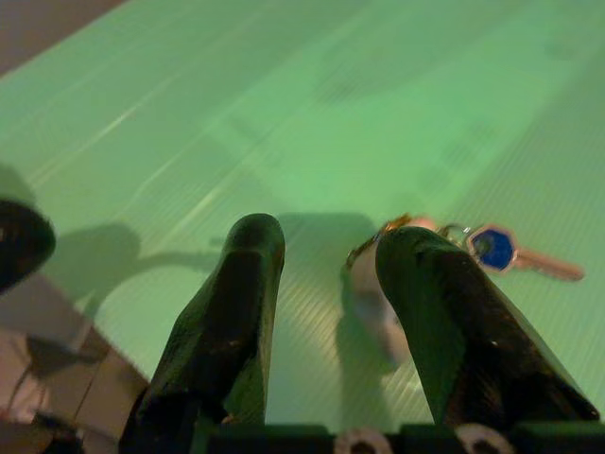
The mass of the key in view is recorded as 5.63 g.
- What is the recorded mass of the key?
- The recorded mass of the key is 5.63 g.
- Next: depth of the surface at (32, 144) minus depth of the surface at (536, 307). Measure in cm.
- 4.5 cm, approximately.
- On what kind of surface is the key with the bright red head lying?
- The head of the key is blue rather than red, and the key lies on a green, finely ridged surface.
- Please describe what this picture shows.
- The picture shows two dark gripper fingers above a green, finely ridged surface, on which a key with a blue head lies attached to a pale, rounded item partly hidden behind the right finger.
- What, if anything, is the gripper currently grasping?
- The gripper's fingers are apart and do not appear to be grasping anything.
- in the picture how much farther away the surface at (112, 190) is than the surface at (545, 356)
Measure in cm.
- Just about 13.1 cm.
